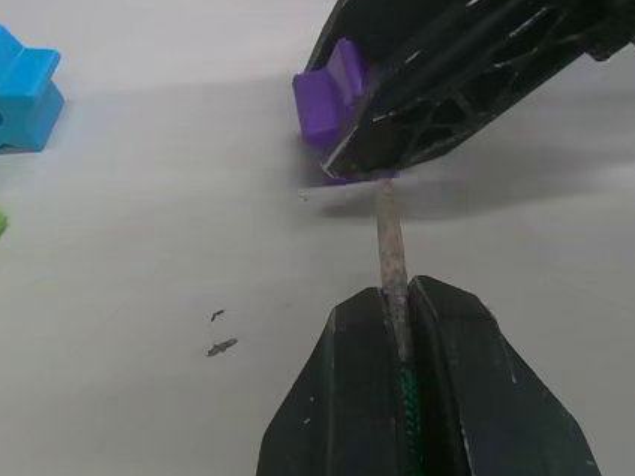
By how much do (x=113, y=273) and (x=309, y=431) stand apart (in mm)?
109

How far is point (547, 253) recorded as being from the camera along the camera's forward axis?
0.150 metres

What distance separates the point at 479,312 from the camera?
80mm

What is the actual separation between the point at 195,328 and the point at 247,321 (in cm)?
1.3

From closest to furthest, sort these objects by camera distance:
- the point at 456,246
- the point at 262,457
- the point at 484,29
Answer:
the point at 262,457
the point at 484,29
the point at 456,246

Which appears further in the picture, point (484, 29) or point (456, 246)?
point (456, 246)

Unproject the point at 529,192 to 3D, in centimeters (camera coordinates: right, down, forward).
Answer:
(6.0, -1.3, 16.6)

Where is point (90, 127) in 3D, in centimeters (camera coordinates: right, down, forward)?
(-7.7, -3.8, 20.6)

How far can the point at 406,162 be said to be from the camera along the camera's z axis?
0.150 meters

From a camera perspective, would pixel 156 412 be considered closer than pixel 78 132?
Yes

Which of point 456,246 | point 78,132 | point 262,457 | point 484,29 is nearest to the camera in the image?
point 262,457

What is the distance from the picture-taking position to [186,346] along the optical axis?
0.142 metres

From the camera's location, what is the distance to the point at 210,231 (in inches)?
6.56

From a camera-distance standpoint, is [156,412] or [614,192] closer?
[156,412]

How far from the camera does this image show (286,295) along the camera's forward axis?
14.9cm

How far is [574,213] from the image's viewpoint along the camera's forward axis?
0.159 metres

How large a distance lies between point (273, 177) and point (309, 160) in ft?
0.041

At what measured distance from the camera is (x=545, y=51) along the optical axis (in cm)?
13.2

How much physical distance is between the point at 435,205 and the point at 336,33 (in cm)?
5.9

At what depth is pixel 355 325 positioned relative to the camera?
0.258ft

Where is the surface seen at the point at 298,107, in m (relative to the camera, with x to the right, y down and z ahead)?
(-0.005, -0.037, 0.171)

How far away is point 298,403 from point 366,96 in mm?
92

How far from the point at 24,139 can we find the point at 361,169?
11.5 centimetres
